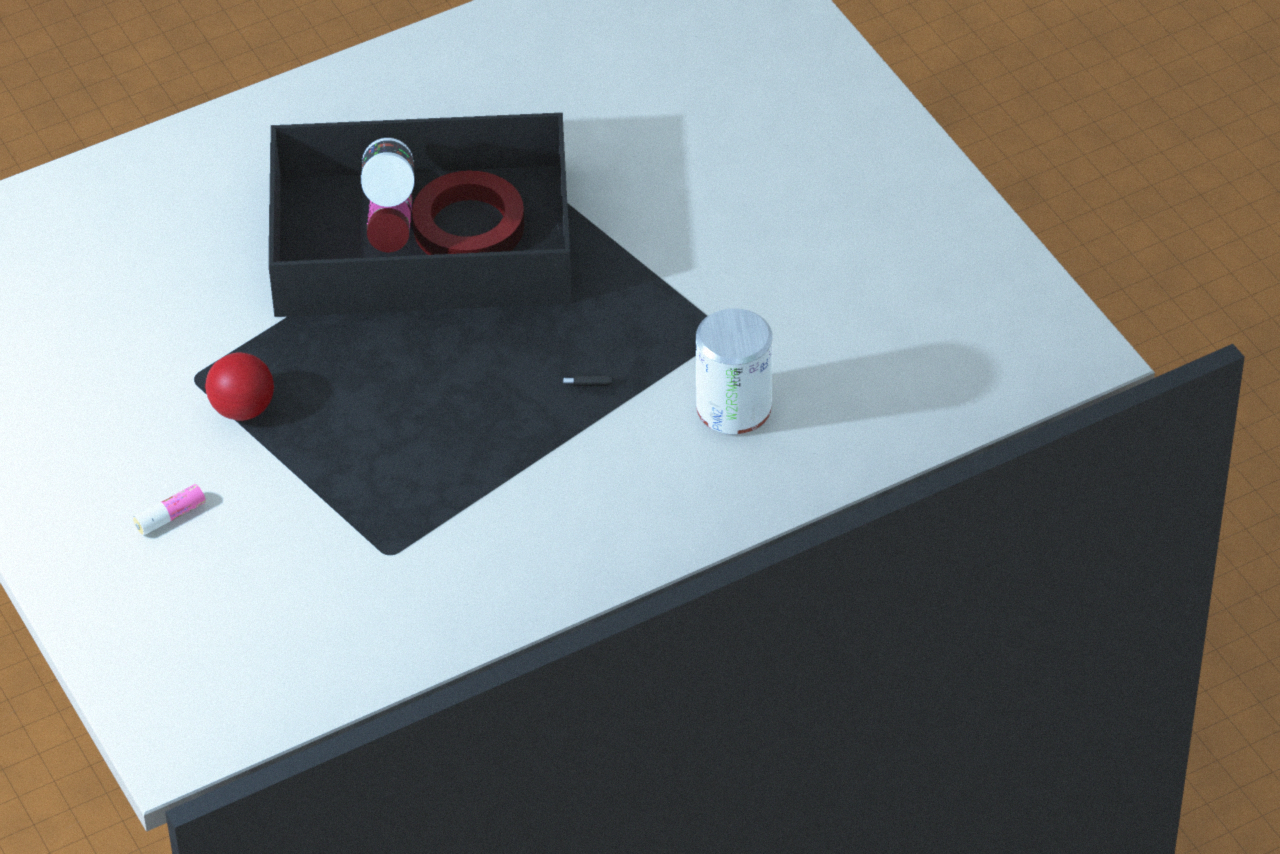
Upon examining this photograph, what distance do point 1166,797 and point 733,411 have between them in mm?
758

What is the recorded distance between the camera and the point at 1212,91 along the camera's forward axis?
17.995 ft

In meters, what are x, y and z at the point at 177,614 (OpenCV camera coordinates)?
(-0.437, 0.177, 3.904)

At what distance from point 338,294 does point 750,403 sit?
443 mm

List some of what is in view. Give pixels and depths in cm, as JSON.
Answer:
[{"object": "can", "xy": [734, 371], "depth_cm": 397.1}, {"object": "bottle", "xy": [387, 172], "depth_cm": 409.2}]

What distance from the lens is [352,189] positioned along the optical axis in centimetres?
427.2

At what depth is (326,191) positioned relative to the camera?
4.27 m

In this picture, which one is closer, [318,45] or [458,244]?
[458,244]

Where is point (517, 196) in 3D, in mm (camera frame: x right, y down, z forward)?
(-125, -236, 4228)

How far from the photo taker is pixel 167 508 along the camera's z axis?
156.14 inches

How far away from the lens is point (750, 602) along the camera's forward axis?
379.0 centimetres

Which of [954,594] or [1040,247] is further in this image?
[1040,247]

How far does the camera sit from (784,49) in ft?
14.46

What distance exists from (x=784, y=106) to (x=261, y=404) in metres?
0.69

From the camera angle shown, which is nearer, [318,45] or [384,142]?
[384,142]

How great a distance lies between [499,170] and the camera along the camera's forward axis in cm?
428.7

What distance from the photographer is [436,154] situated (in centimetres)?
427.0

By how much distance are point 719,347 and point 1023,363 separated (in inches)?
13.04
